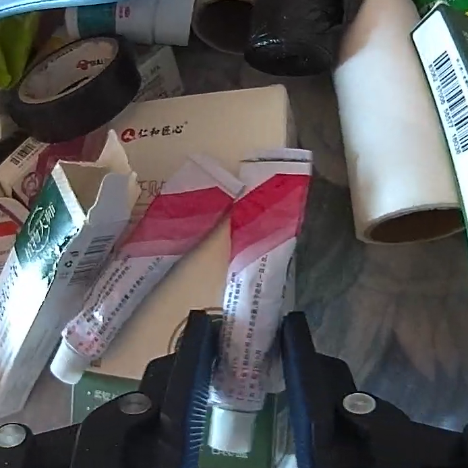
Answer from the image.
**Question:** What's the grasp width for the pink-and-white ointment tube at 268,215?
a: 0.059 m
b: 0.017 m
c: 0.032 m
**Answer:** b: 0.017 m

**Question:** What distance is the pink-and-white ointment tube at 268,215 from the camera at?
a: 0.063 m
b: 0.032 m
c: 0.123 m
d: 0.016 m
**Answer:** c: 0.123 m

